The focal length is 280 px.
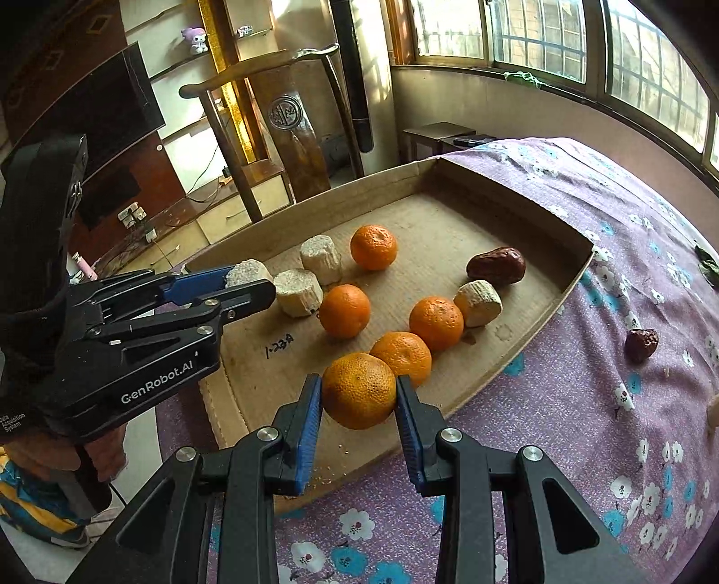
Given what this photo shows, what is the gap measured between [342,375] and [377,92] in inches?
74.42

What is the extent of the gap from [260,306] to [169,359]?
79 millimetres

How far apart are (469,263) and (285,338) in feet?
0.490

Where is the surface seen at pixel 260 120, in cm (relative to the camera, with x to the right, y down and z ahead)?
(-64.3, -128.8, 147.0)

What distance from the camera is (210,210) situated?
4.580ft

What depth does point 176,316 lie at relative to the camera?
4.12 inches

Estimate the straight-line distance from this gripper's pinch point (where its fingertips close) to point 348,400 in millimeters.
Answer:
27

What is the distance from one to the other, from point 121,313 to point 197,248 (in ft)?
5.383

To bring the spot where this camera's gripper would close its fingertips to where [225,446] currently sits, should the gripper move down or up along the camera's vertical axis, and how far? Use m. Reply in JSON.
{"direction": "down", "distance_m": 0.031}

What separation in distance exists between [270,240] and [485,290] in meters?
0.188

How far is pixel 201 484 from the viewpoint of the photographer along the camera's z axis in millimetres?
57

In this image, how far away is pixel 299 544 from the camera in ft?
0.362

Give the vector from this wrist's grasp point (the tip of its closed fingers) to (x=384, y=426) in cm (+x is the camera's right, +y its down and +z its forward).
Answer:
(1.5, 3.0, 1.9)

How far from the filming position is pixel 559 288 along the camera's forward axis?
0.627 ft

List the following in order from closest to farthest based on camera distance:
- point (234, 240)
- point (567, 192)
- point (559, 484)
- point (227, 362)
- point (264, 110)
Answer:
point (559, 484) < point (227, 362) < point (234, 240) < point (567, 192) < point (264, 110)

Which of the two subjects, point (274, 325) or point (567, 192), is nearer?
point (274, 325)

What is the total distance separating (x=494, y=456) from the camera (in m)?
0.068

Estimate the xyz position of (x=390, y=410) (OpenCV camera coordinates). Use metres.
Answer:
(0.014, 0.041, 0.107)

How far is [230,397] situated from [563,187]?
47.7 cm

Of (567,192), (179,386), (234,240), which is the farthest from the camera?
(567,192)

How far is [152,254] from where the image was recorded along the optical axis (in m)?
1.314

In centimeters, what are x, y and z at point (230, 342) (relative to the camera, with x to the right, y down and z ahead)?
(-9.7, 2.5, 19.7)

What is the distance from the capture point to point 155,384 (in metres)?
0.078

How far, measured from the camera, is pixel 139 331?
91mm

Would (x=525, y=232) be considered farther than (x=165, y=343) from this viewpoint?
Yes

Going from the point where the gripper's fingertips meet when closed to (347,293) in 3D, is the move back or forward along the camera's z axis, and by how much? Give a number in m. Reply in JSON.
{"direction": "forward", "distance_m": 0.041}
